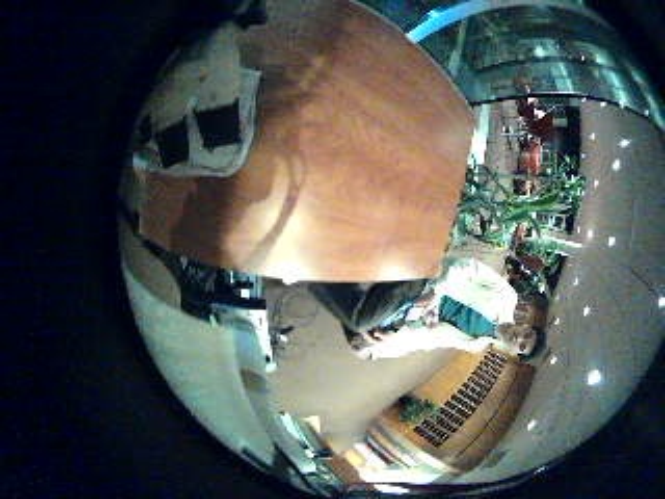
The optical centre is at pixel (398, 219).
is the spot at (447,177) closer than 100 cm to the camera
Yes.
What's the camera depth reading for the spot at (447,352)?
Looks like 323.8 cm.
Looking at this photo, what's the depth of the spot at (304,111)?
Close to 18.6 cm.
distance from the spot at (447,177) to the spot at (516,186)?
Somewhere around 427.1 cm.
Which is the far one, the spot at (472,250) or the spot at (516,186)?
The spot at (516,186), it's more distant.
Distance of the spot at (337,171) from the lens?
About 24.4 cm.
What's the distance to the spot at (321,352) from the camera position?
Roughly 105.2 cm from the viewpoint.
Judging from the image, how far is the spot at (337,171) from the spot at (321,352)?
It comes to 164.7 cm.
